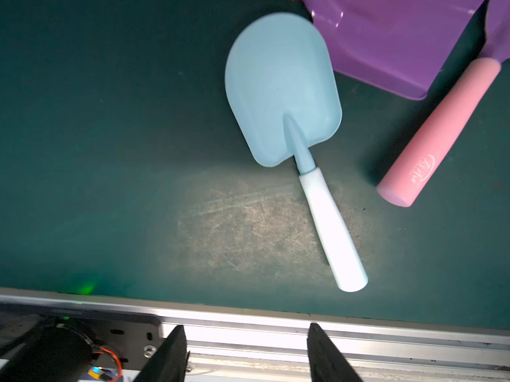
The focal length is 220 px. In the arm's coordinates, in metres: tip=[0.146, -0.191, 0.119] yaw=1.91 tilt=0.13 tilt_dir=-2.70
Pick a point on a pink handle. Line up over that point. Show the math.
Pink handle: at (411, 170)
Spot straight below the gripper: (249, 213)
Offset right in the image: about 0.118 m
Offset up in the image: about 0.044 m
Image right, in the arm's axes = (cos(yaw), sin(yaw)) = (cos(1.91), sin(1.91)) = (-0.333, 0.943)
Image up, in the arm's axes = (-sin(yaw), cos(yaw)) = (-0.943, -0.333)
Move = offset right * image right + offset up * image up = 0.118 * (-0.333, 0.943) + 0.044 * (-0.943, -0.333) = (-0.081, 0.097) m
Goal = tip + move = (0.146, -0.191) + (-0.081, 0.097) = (0.065, -0.094) m
Length of the move = sqrt((-0.081)^2 + 0.097^2) = 0.126 m
Lined up before moving (within 0.02 m)? 0.126 >= 0.02, so no
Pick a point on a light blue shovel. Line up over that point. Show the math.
Light blue shovel: at (280, 80)
Spot straight below the gripper: (249, 213)
Offset right in the image: about 0.022 m
Offset up in the image: about 0.101 m
Image right, in the arm's axes = (cos(yaw), sin(yaw)) = (cos(1.91), sin(1.91)) = (-0.333, 0.943)
Image up, in the arm's axes = (-sin(yaw), cos(yaw)) = (-0.943, -0.333)
Move = offset right * image right + offset up * image up = 0.022 * (-0.333, 0.943) + 0.101 * (-0.943, -0.333) = (-0.103, -0.013) m
Goal = tip + move = (0.146, -0.191) + (-0.103, -0.013) = (0.043, -0.204) m
Length of the move = sqrt((-0.103)^2 + (-0.013)^2) = 0.104 m
Lined up before moving (within 0.02 m)? 0.104 >= 0.02, so no
